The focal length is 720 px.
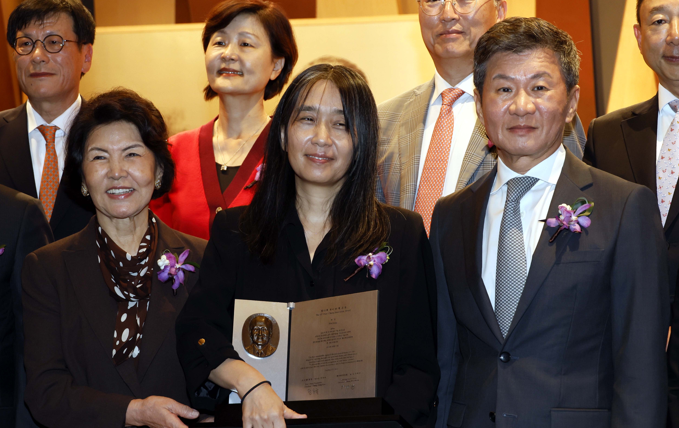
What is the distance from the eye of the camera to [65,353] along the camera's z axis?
7.98 feet

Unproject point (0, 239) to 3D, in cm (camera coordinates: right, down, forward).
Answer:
(-130, 10, 276)

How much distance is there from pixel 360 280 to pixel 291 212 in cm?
35

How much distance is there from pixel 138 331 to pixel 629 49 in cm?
367

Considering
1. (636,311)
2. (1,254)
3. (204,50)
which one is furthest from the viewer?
(204,50)

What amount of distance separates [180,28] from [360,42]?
130 cm

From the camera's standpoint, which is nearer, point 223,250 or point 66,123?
point 223,250

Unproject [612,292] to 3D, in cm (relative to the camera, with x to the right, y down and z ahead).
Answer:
(80, 23, 210)

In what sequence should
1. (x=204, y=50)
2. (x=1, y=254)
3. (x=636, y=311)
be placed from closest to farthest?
(x=636, y=311)
(x=1, y=254)
(x=204, y=50)

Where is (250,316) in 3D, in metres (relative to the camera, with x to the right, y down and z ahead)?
(-0.27, 0.31, 2.20)

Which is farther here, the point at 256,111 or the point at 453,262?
the point at 256,111

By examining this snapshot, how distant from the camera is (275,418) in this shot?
196cm

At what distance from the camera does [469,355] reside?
2.28 meters

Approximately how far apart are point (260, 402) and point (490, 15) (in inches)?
83.8

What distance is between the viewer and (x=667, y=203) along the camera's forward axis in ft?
9.16

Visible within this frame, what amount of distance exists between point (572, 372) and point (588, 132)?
1.48 metres

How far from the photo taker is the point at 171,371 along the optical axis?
248cm

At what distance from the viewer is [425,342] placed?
223cm

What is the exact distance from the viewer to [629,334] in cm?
204

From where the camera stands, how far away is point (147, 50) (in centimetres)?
515

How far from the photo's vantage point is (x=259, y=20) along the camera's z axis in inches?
137

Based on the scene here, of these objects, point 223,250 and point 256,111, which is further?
point 256,111

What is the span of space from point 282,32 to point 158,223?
126 centimetres
